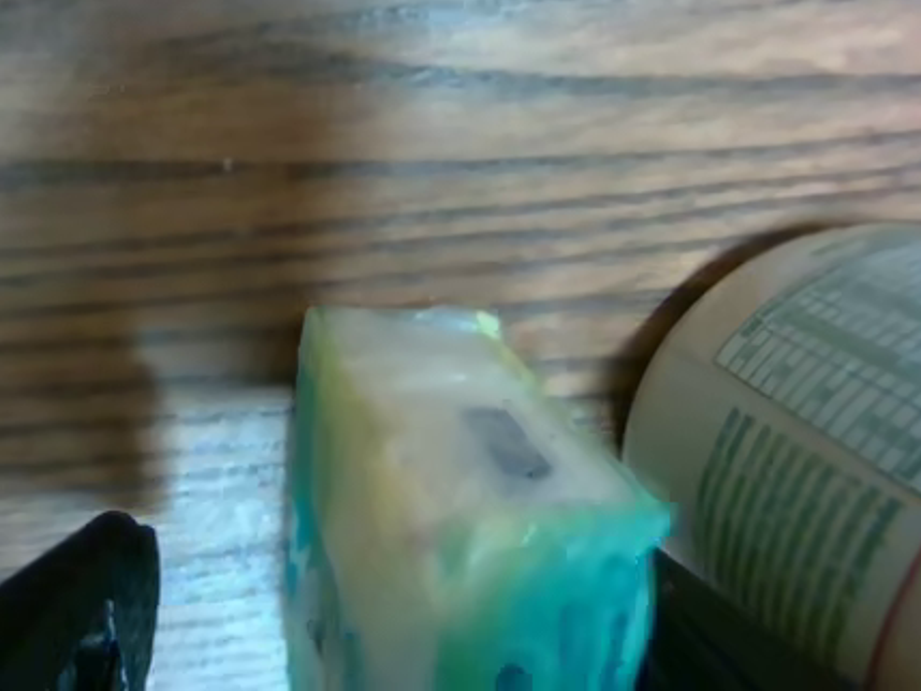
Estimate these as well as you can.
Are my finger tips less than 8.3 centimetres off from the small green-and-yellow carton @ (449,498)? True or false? true
